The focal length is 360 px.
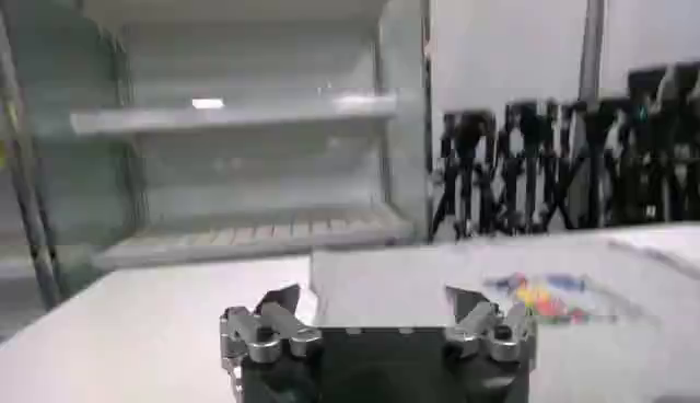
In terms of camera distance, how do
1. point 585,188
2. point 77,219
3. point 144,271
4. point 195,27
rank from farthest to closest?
point 585,188 → point 195,27 → point 77,219 → point 144,271

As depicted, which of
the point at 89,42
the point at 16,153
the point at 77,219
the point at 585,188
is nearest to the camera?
the point at 16,153

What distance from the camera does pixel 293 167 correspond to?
4.540 feet

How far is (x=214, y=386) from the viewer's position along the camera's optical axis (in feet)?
1.190

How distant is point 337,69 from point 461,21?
66.2 cm

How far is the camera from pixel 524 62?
1.690 m

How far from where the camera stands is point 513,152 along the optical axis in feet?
4.056

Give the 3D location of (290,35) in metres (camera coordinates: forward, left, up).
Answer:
(1.327, 0.223, 0.630)

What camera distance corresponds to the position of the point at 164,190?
4.359ft

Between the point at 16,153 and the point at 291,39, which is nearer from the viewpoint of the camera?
the point at 16,153

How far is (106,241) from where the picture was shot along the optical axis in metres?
1.095

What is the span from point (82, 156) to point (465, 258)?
1.064m

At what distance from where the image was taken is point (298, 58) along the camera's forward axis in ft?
4.426

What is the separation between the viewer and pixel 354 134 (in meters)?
1.395

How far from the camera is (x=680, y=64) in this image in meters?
1.527

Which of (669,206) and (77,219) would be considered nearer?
(77,219)

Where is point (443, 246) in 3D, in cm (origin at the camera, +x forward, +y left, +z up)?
(72.2, -18.5, -8.1)

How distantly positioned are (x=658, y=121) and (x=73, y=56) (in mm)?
1984

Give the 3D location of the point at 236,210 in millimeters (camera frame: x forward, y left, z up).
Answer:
(1380, 436, -16)

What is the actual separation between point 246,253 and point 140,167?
59.1 centimetres

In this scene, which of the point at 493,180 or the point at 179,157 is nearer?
the point at 493,180

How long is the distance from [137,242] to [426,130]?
3.031 ft

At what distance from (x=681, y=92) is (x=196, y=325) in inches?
78.67
